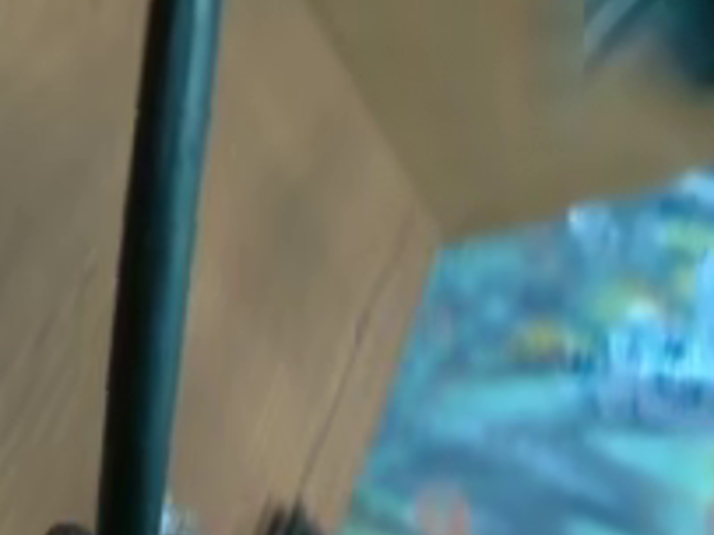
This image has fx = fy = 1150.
The estimated depth of the spot at x=381, y=403 from the camera is 873 mm.
Weighing the spot at x=385, y=515 against the spot at x=311, y=483 for camera distance, the nearer is the spot at x=311, y=483.
How much farther the spot at x=374, y=258 is than the spot at x=708, y=19 from the camera: 736 mm.
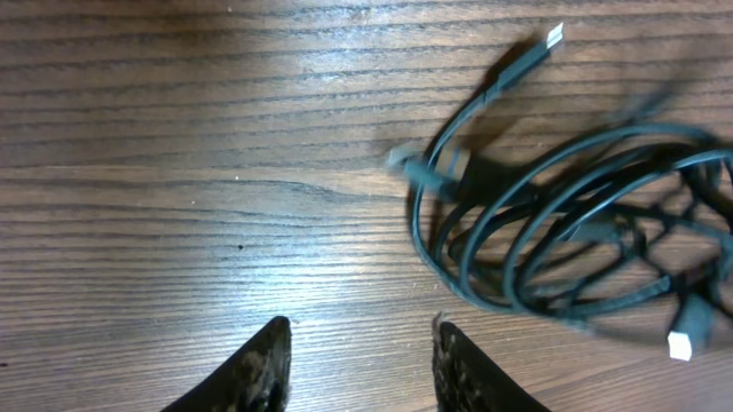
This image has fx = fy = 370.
The estimated depth of the spot at x=173, y=141 from the camera is 133 mm.
Weighing the spot at x=383, y=385 against the spot at x=401, y=172 for camera distance, the nearer is the spot at x=401, y=172.
How much farther the spot at x=629, y=41 is than the spot at x=202, y=100 from the camera: 31 mm.
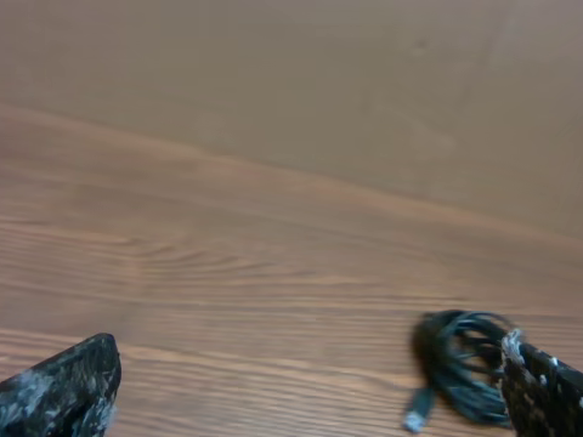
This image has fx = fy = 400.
The estimated depth of the spot at x=186, y=188 from the camera is 491 mm.
Weighing the spot at x=190, y=345 against the spot at x=208, y=92 for camera distance, the nearer is the spot at x=190, y=345.
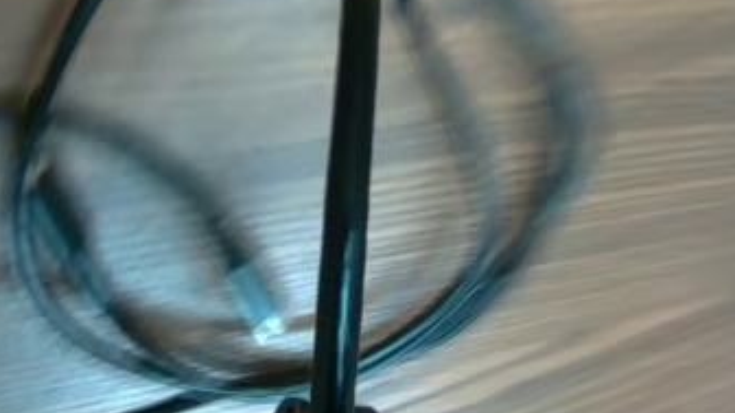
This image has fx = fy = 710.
The estimated depth of the spot at x=733, y=390 from the camera is 297 mm.
Weighing the spot at x=95, y=234 against the spot at x=652, y=46 for camera distance, the nearer is the spot at x=95, y=234.
